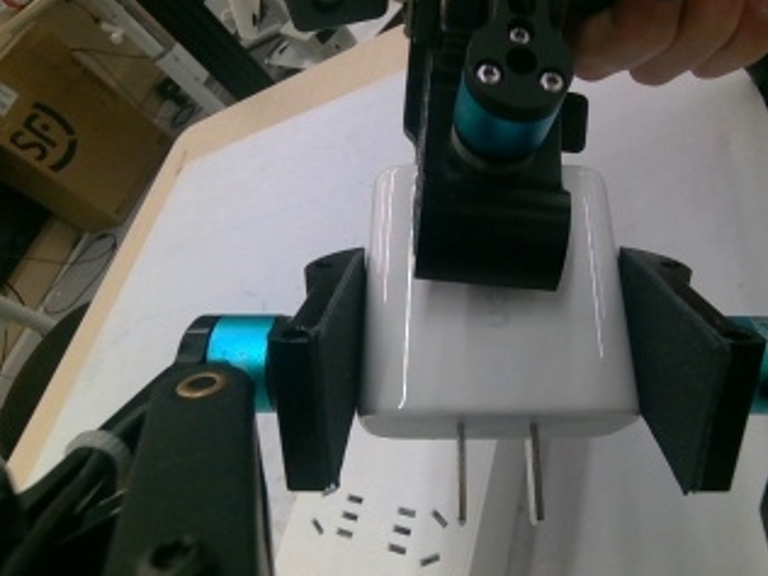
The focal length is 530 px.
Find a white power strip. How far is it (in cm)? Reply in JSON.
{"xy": [377, 528], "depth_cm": 19.9}
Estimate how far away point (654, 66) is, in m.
0.17
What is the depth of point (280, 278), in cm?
36.5
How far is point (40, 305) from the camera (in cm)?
222.0
